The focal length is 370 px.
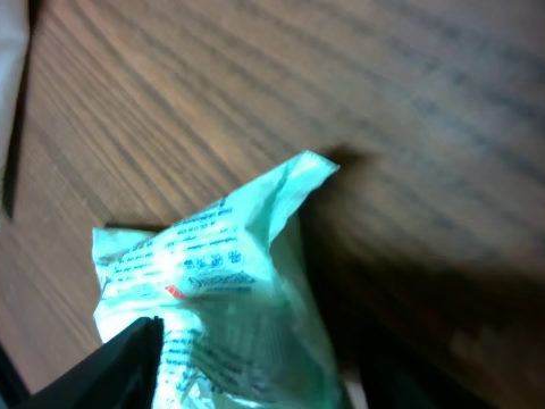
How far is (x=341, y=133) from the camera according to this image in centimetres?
8.8

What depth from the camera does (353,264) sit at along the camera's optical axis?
95 mm

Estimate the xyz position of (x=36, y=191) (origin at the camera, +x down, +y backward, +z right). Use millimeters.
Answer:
(-7, -198, -130)

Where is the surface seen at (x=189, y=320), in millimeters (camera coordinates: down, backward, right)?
(31, -96, -22)

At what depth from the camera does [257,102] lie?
99mm

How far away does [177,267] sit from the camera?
0.103 m

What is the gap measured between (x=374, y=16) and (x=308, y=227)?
0.053 m

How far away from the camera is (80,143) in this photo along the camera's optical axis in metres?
0.157

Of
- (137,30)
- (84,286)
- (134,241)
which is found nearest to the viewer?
(137,30)

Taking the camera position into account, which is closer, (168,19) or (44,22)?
(168,19)

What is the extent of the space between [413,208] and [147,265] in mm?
79

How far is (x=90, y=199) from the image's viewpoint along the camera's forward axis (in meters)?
0.165

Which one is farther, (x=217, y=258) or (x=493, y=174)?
(x=217, y=258)

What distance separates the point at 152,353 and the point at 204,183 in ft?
0.174

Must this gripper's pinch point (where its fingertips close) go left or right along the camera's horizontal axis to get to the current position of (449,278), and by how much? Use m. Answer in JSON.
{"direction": "right", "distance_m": 0.042}

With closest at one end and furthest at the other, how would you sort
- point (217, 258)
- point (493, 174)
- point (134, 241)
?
1. point (493, 174)
2. point (217, 258)
3. point (134, 241)

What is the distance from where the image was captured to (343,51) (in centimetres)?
8.2

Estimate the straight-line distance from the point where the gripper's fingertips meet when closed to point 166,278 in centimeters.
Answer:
3.3

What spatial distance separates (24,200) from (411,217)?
22.0 cm

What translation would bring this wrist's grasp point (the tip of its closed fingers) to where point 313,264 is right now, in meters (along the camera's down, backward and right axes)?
(-0.018, -0.008, 0.015)

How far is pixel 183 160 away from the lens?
4.80 inches

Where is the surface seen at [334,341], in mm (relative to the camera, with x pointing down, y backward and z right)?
(39, -106, 18)

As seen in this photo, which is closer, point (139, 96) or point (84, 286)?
point (139, 96)

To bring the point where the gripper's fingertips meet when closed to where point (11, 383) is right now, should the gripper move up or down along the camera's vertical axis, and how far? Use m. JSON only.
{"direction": "down", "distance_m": 0.139}

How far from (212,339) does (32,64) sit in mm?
153

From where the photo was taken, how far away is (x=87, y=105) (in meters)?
0.145

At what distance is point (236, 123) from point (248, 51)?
19mm
